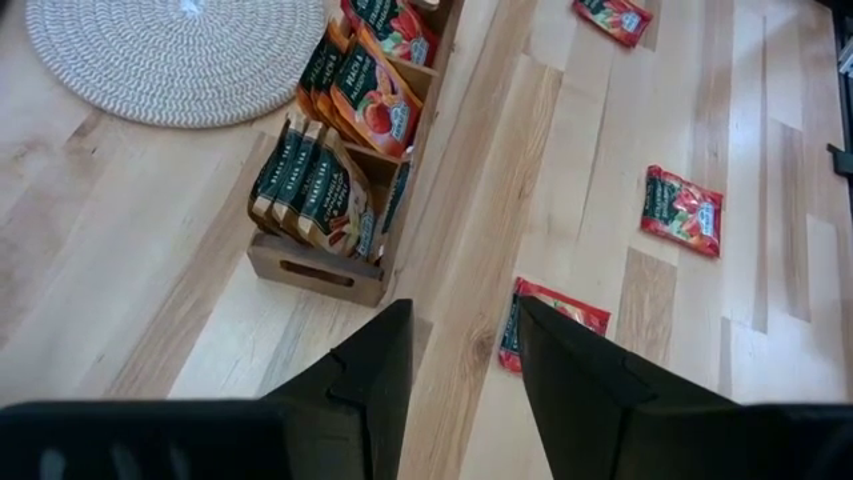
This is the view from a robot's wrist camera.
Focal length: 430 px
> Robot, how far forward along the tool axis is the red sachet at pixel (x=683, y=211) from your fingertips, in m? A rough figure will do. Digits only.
0.26
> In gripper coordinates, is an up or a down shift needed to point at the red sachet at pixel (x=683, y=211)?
down
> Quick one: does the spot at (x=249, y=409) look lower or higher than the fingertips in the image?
lower
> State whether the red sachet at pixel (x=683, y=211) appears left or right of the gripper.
right
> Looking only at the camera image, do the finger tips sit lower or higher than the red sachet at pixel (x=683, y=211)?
lower
